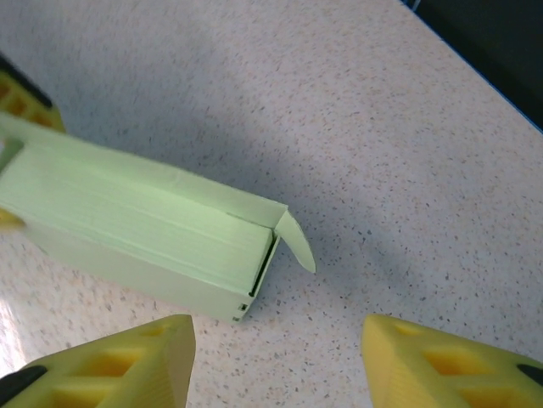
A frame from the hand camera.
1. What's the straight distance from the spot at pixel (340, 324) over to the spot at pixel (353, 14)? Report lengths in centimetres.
About 39.1 cm.
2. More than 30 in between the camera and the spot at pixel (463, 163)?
no
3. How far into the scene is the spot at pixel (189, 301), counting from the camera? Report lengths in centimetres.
The camera is 23.0 cm from the spot at pixel (189, 301).
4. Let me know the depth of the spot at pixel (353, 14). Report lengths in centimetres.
Looks like 43.6 cm.
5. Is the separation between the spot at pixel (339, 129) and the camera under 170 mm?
no
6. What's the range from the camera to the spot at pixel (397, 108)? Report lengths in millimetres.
Its depth is about 373 mm.
